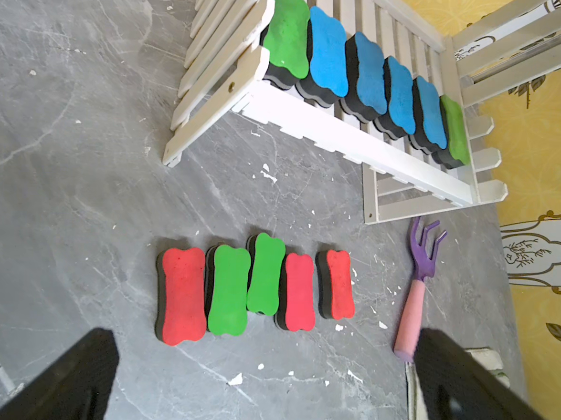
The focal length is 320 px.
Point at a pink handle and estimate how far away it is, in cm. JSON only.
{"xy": [409, 326], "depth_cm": 41.5}
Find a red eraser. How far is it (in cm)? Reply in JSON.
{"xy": [180, 265], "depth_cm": 27.3}
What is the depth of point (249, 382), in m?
0.30
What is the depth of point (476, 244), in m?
0.61
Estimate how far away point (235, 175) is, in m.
0.35
